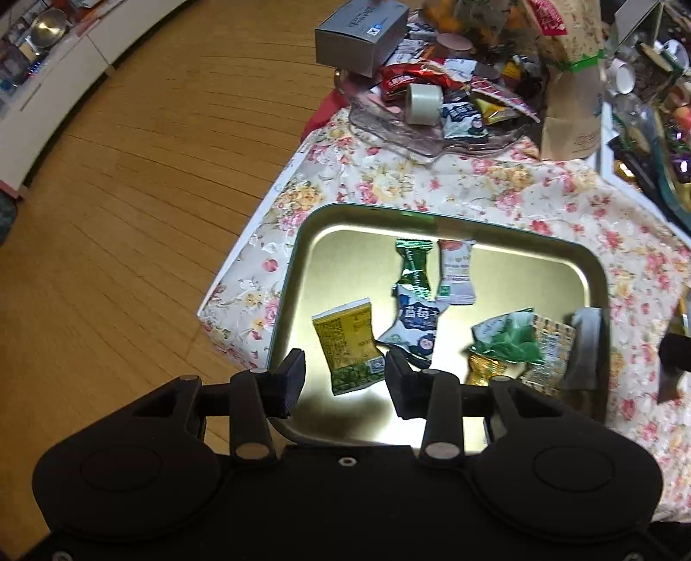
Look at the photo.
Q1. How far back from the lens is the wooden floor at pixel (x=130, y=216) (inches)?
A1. The depth is 27.5 inches.

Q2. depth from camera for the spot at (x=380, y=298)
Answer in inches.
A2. Maybe 11.0 inches.

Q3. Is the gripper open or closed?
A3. It looks open.

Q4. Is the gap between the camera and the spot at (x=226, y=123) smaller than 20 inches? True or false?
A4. False.

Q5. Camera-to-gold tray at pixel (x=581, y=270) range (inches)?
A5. It's roughly 10.6 inches from the lens.

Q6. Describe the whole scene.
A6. A black two-fingered gripper is held over a shiny gold tray with several small wrapped packets in it. The tray sits on a floral cloth, with a clear bowl full of packets and other items behind it. A wooden floor and some white furniture can be seen to the left.

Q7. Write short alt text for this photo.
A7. A black gripper above a gold tray of small wrapped snacks on a floral tablecloth.

